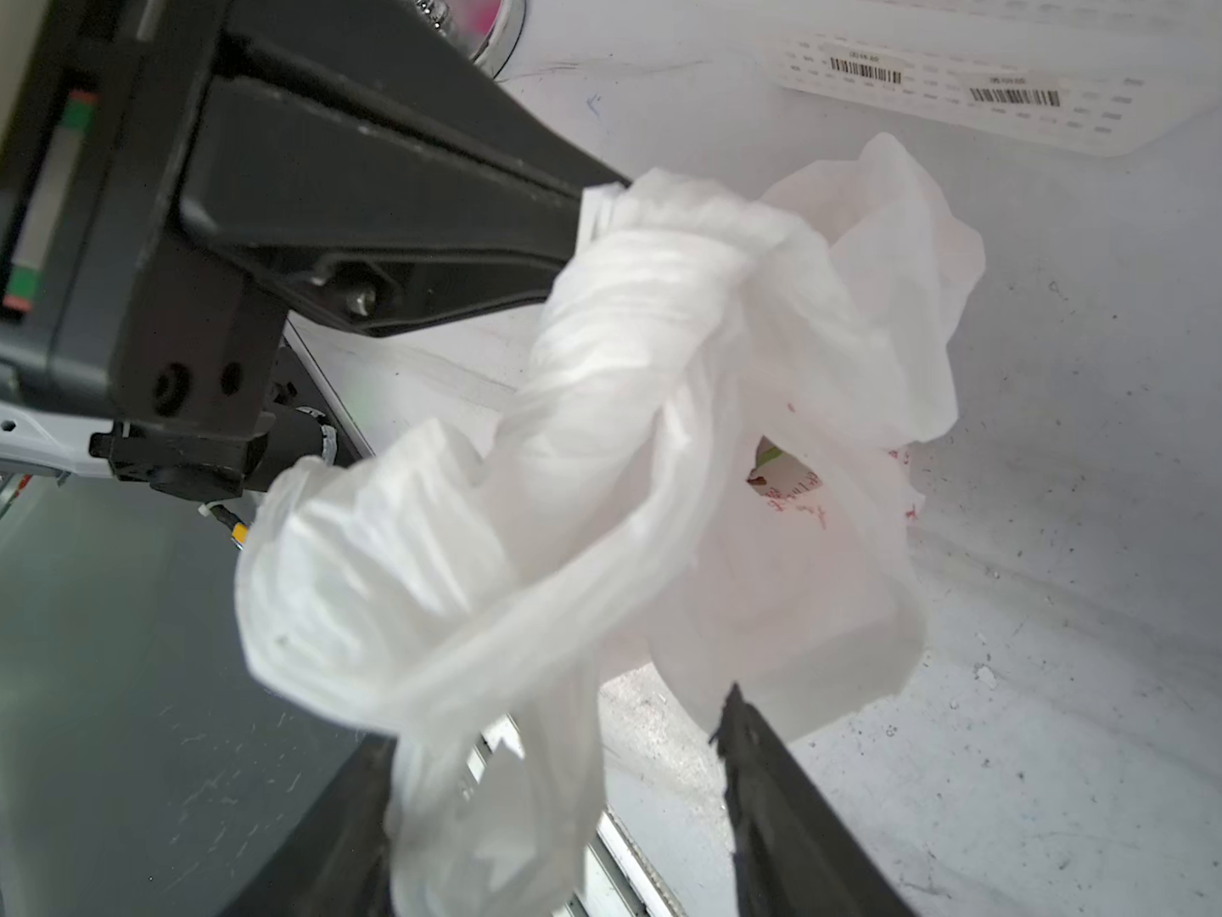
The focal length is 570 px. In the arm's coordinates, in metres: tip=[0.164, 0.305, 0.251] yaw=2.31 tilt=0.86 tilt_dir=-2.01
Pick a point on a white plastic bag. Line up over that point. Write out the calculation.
White plastic bag: pixel (443, 575)
Going straight down, the gripper lands at: (575, 735)
Error right in the picture ≈ -0.003 m
Error up in the picture ≈ 0.022 m
Picture right, in the arm's axes = (cos(yaw), sin(yaw)) = (cos(2.31), sin(2.31)) = (-0.674, 0.739)
Picture up, in the arm's axes = (-sin(yaw), cos(yaw)) = (-0.739, -0.674)
Move = error right × picture right + error up × picture up = -0.003 × (-0.674, 0.739) + 0.022 × (-0.739, -0.674) = (-0.014, -0.017) m
New position = tip + move = (0.164, 0.305) + (-0.014, -0.017) = (0.150, 0.288) m
Distance to move = √((-0.014)² + (-0.017)²) = 0.022 m
Lined up before moving (within 0.02 m)? 0.022 ≥ 0.02, so no
